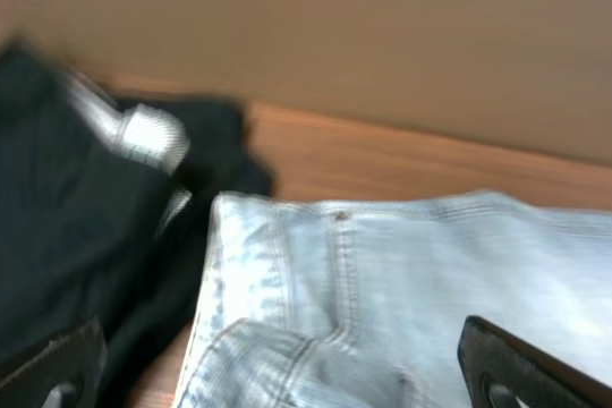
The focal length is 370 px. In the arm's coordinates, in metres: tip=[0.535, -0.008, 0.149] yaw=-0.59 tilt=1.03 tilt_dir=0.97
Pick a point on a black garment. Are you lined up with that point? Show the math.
Black garment: pixel (47, 258)
Going straight down, the gripper lands at: (278, 374)
Error right in the image ≈ -0.132 m
Error up in the image ≈ 0.061 m
Image right, in the arm's axes = (cos(yaw), sin(yaw)) = (cos(-0.59), sin(-0.59)) = (0.831, -0.556)
Image up, in the arm's axes = (-sin(yaw), cos(yaw)) = (0.556, 0.831)
Move = error right * image right + error up * image up = -0.132 * (0.831, -0.556) + 0.061 * (0.556, 0.831) = (-0.076, 0.124) m
Goal = tip + move = (0.535, -0.008) + (-0.076, 0.124) = (0.459, 0.116) m
Length of the move = sqrt((-0.076)^2 + 0.124^2) = 0.145 m
Lined up (within 0.02 m)? 0.145 >= 0.02, so no
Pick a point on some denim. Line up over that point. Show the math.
Denim: pixel (346, 283)
Going straight down, the gripper lands at: (278, 374)
Error right in the image ≈ 0.048 m
Error up in the image ≈ 0.072 m
Image right, in the arm's axes = (cos(yaw), sin(yaw)) = (cos(-0.59), sin(-0.59)) = (0.831, -0.556)
Image up, in the arm's axes = (-sin(yaw), cos(yaw)) = (0.556, 0.831)
Move = error right * image right + error up * image up = 0.048 * (0.831, -0.556) + 0.072 * (0.556, 0.831) = (0.080, 0.033) m
Goal = tip + move = (0.535, -0.008) + (0.080, 0.033) = (0.615, 0.025) m
Length of the move = sqrt(0.080^2 + 0.033^2) = 0.087 m
Lined up before the move (within 0.02 m)? 0.087 >= 0.02, so no
